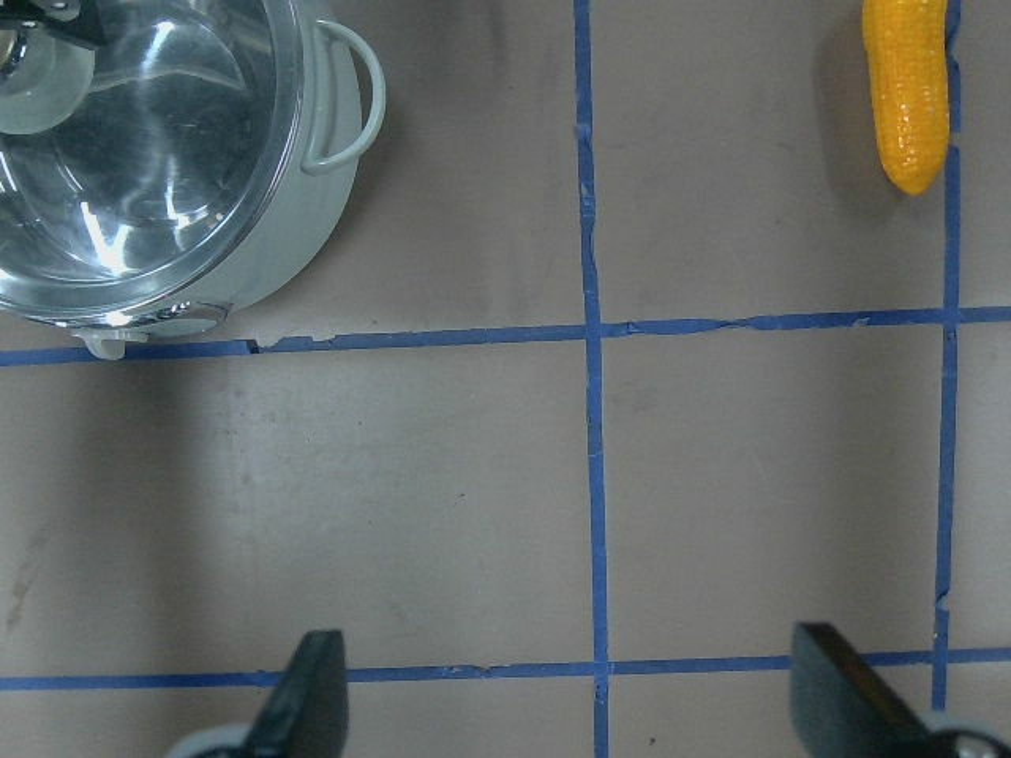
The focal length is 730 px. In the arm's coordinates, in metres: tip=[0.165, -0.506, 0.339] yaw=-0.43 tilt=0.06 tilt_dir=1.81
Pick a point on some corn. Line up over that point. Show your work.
Corn: at (904, 30)
Spot straight below the gripper: (546, 439)
Offset right in the picture: about 0.215 m
Offset up in the picture: about 0.247 m
Picture right, in the arm's axes = (cos(yaw), sin(yaw)) = (cos(-0.43), sin(-0.43)) = (0.909, -0.417)
Picture up, in the arm's axes = (-sin(yaw), cos(yaw)) = (0.417, 0.909)
Move = offset right * picture right + offset up * picture up = 0.215 * (0.909, -0.417) + 0.247 * (0.417, 0.909) = (0.298, 0.135) m
Goal = tip + move = (0.165, -0.506) + (0.298, 0.135) = (0.463, -0.371) m
Length of the move = sqrt(0.298^2 + 0.135^2) = 0.327 m
Lined up before the move (within 0.02 m)? 0.327 >= 0.02, so no
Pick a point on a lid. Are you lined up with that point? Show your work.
Lid: at (149, 161)
Spot straight below the gripper: (546, 439)
Offset right in the picture: about -0.226 m
Offset up in the picture: about 0.175 m
Picture right, in the arm's axes = (cos(yaw), sin(yaw)) = (cos(-0.43), sin(-0.43)) = (0.909, -0.417)
Picture up, in the arm's axes = (-sin(yaw), cos(yaw)) = (0.417, 0.909)
Move = offset right * picture right + offset up * picture up = -0.226 * (0.909, -0.417) + 0.175 * (0.417, 0.909) = (-0.132, 0.253) m
Goal = tip + move = (0.165, -0.506) + (-0.132, 0.253) = (0.033, -0.253) m
Length of the move = sqrt((-0.132)^2 + 0.253^2) = 0.285 m
Lined up (within 0.02 m)? 0.285 >= 0.02, so no
